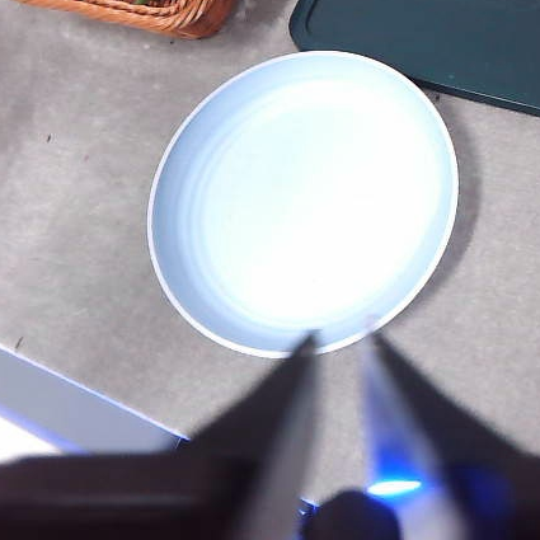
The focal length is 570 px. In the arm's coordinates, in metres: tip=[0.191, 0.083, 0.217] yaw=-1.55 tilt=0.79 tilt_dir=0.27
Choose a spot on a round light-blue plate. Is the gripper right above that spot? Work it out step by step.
Round light-blue plate: at (304, 200)
Spot straight below the gripper: (432, 430)
Offset right in the image ≈ -0.077 m
Offset up in the image ≈ 0.144 m
Image right, in the arm's axes = (cos(yaw), sin(yaw)) = (cos(-1.55), sin(-1.55)) = (0.021, -1.000)
Image up, in the arm's axes = (-sin(yaw), cos(yaw)) = (1.000, 0.021)
Move = offset right × image right + offset up × image up = -0.077 × (0.021, -1.000) + 0.144 × (1.000, 0.021) = (0.142, 0.080) m
Target = tip + move = (0.191, 0.083) + (0.142, 0.080) = (0.333, 0.163) m
Distance to move = √(0.142² + 0.080²) = 0.163 m
Lined up (within 0.02 m)? 0.163 ≥ 0.02, so no
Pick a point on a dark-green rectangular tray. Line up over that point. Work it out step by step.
Dark-green rectangular tray: at (524, 19)
Spot straight below the gripper: (432, 430)
Offset right in the image ≈ 0.071 m
Offset up in the image ≈ 0.250 m
Image right, in the arm's axes = (cos(yaw), sin(yaw)) = (cos(-1.55), sin(-1.55)) = (0.021, -1.000)
Image up, in the arm's axes = (-sin(yaw), cos(yaw)) = (1.000, 0.021)
Move = offset right × image right + offset up × image up = 0.071 × (0.021, -1.000) + 0.250 × (1.000, 0.021) = (0.251, -0.066) m
Target = tip + move = (0.191, 0.083) + (0.251, -0.066) = (0.442, 0.017) m
Distance to move = √(0.251² + (-0.066)²) = 0.260 m
Lined up already (within 0.02 m)? 0.260 ≥ 0.02, so no
